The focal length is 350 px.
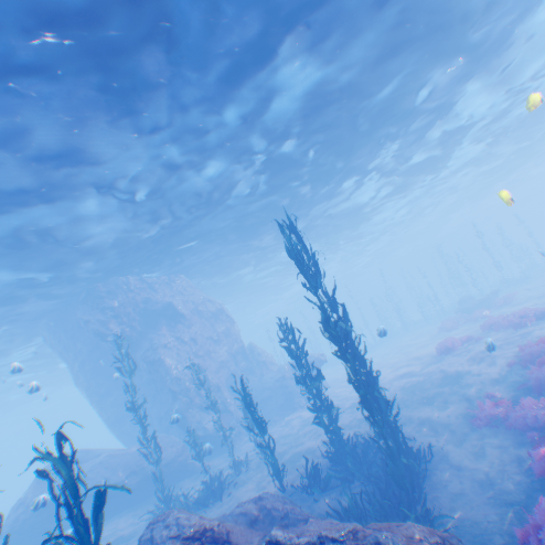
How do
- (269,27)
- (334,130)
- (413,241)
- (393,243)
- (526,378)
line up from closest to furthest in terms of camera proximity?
(269,27) → (526,378) → (334,130) → (393,243) → (413,241)

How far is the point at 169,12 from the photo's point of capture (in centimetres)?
920

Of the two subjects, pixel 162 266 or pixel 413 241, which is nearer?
pixel 162 266

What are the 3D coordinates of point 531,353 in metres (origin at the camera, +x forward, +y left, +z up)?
(12.76, -9.95, -3.12)

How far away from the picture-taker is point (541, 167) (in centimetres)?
4961

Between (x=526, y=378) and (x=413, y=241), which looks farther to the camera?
(x=413, y=241)

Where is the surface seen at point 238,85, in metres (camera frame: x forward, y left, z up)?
(12.33, 1.09, 6.42)

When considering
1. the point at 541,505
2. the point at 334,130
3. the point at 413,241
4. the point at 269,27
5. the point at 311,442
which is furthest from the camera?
the point at 413,241

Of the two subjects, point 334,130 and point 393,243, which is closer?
point 334,130

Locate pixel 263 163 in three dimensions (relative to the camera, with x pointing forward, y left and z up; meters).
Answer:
(17.75, 0.38, 5.41)

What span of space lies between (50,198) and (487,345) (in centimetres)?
1717

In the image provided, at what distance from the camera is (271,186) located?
20.5m

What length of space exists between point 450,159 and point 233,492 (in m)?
29.1

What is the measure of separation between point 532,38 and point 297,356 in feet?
63.7

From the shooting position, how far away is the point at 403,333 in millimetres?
41115

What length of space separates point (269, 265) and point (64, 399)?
5336cm

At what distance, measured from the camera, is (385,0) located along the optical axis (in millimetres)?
11299

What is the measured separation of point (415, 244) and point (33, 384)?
6966cm

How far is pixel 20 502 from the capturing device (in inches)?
750

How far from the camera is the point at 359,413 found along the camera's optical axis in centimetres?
1616

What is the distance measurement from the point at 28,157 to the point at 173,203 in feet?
22.2

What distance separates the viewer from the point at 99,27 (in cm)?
893

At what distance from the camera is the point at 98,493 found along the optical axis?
21.6 feet
